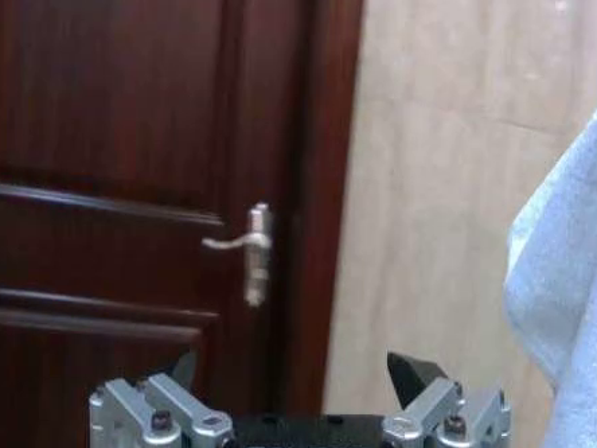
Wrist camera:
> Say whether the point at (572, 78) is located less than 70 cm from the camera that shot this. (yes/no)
No
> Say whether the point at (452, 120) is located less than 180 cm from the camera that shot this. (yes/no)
Yes
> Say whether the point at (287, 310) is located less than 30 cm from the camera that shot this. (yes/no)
No
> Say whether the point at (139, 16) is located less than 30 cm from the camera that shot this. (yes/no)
No
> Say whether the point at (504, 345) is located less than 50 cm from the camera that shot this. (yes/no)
No
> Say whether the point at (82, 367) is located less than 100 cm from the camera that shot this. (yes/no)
Yes
